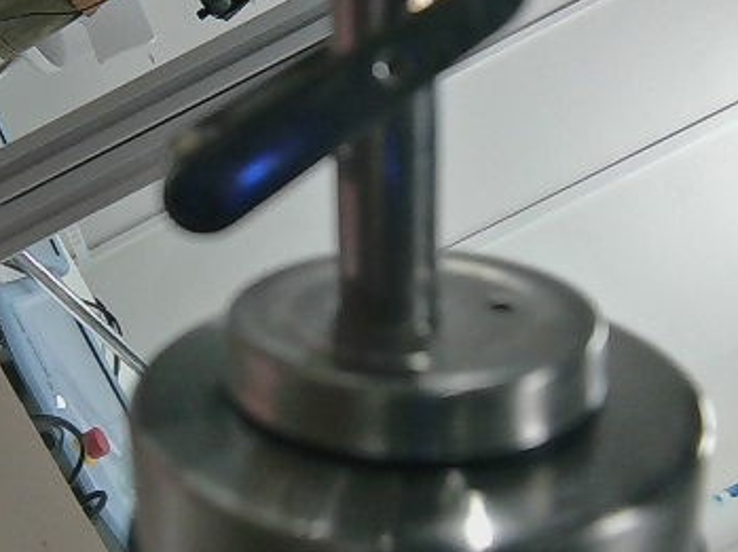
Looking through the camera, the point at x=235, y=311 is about 18.1 centimeters away.
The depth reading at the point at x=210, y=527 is 15.1 centimeters.
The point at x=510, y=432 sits 15.3 centimeters from the camera.
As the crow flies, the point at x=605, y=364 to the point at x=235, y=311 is 6.8 centimeters.
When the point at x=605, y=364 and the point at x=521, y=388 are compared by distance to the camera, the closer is the point at x=521, y=388.
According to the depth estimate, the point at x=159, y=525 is 16.0 centimeters from the camera.
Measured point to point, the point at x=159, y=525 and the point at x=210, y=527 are 1.4 centimeters apart.
